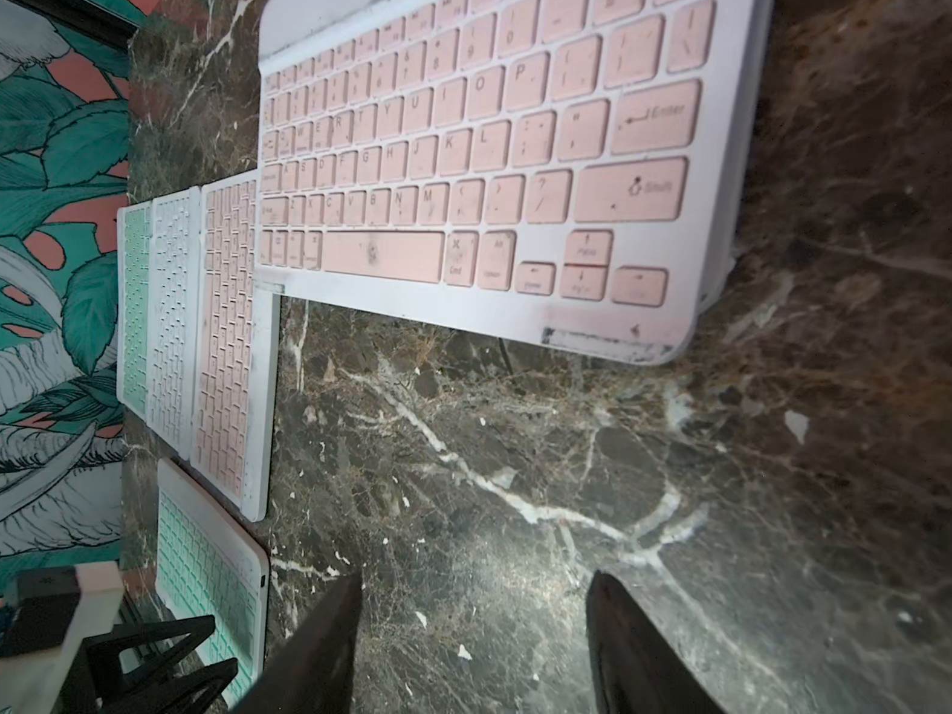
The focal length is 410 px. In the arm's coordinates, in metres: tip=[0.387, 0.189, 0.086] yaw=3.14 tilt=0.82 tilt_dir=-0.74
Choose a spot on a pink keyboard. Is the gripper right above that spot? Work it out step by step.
Pink keyboard: pixel (502, 153)
Going straight down, the gripper lands at: (592, 518)
Offset right in the image ≈ -0.013 m
Offset up in the image ≈ 0.117 m
Image right, in the arm's axes = (cos(yaw), sin(yaw)) = (cos(3.14), sin(3.14)) = (-1.000, 0.002)
Image up, in the arm's axes = (-sin(yaw), cos(yaw)) = (-0.002, -1.000)
Move = offset right × image right + offset up × image up = -0.013 × (-1.000, 0.002) + 0.117 × (-0.002, -1.000) = (0.013, -0.117) m
Target = tip + move = (0.387, 0.189) + (0.013, -0.117) = (0.400, 0.072) m
Length of the move = √(0.013² + (-0.117)²) = 0.118 m
Lined up (within 0.02 m)? 0.118 ≥ 0.02, so no
